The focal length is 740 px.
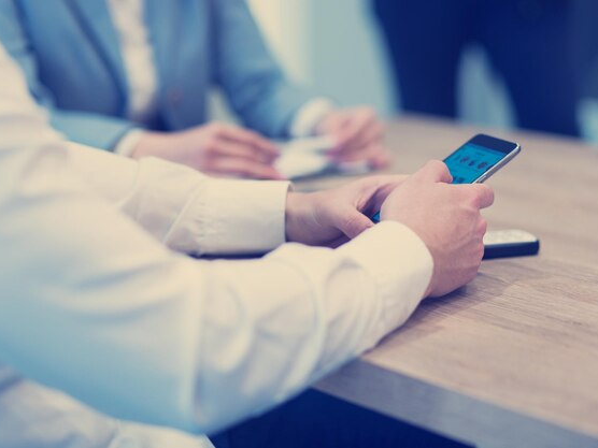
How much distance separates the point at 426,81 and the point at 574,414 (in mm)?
1792

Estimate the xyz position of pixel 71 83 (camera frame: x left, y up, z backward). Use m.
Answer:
(0.39, 0.24, -1.27)

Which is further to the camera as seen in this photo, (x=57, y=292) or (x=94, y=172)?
(x=94, y=172)

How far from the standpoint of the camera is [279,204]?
744 millimetres

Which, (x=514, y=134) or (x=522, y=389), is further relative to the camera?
(x=514, y=134)

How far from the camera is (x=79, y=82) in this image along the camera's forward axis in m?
1.27

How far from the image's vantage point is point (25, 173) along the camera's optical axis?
447 millimetres

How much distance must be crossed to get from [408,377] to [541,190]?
0.54m

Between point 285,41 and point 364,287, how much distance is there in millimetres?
2241

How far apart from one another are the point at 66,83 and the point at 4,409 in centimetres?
83

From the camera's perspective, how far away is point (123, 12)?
51.8 inches

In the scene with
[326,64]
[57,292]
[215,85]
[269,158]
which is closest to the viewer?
[57,292]

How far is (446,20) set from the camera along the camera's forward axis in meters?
2.15

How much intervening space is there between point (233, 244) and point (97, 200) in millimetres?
274

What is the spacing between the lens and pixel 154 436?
0.63 metres

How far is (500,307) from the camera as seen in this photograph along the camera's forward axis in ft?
2.00

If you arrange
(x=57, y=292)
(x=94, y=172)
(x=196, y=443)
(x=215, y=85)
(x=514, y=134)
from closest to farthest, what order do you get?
1. (x=57, y=292)
2. (x=196, y=443)
3. (x=94, y=172)
4. (x=514, y=134)
5. (x=215, y=85)

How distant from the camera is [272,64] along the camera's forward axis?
1453 millimetres

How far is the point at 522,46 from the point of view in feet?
6.57

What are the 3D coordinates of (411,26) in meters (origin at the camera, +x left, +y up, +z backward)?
(-0.32, 0.57, -2.10)

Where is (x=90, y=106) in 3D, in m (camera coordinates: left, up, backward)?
(0.37, 0.21, -1.30)

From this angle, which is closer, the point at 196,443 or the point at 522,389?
the point at 522,389

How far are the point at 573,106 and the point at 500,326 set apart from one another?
57.3 inches
